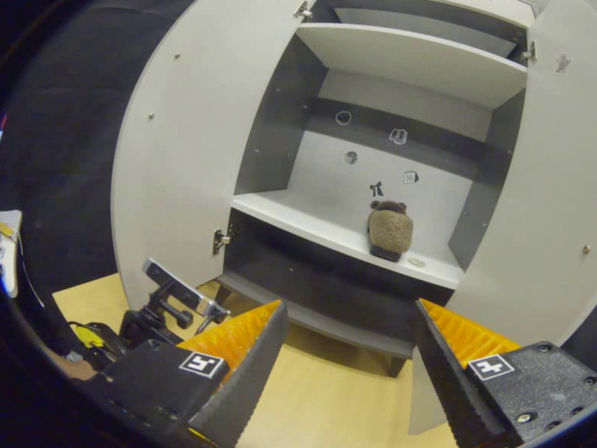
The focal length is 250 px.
### Give a pixel on a pale shelf, and its distance along the optical axis in mm.
(x=348, y=235), 461 millimetres

### Which of point (x=422, y=266) and point (x=474, y=369) is at the greater distance from the camera?
point (x=422, y=266)

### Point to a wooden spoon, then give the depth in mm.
not in view

